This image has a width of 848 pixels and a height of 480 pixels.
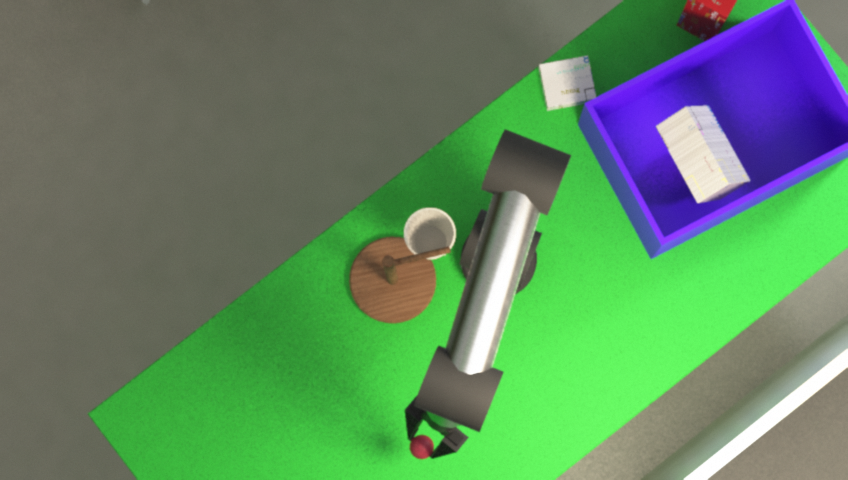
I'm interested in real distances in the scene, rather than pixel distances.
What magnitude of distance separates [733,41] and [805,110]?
18.8 cm

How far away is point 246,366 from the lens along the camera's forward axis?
10.523ft

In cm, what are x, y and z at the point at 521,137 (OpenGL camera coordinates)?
(14.2, 15.0, -280.7)

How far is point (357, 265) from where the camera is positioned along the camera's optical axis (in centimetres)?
321.5

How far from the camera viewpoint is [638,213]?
3115 millimetres

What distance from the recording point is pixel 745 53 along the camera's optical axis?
3268 millimetres

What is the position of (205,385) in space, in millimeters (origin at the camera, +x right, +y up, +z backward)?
(-364, -243, -3204)

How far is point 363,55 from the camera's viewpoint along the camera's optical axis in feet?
12.875

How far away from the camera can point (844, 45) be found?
391.3 centimetres

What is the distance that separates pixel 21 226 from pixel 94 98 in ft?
0.982

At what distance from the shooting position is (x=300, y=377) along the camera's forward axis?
3.203 meters

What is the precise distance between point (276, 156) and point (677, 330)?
3.443ft

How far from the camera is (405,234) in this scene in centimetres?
304.8

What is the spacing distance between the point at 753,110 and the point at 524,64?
0.764m

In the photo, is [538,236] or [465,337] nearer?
[465,337]

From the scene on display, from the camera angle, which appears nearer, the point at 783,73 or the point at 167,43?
the point at 783,73

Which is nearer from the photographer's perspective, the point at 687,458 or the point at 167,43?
the point at 687,458
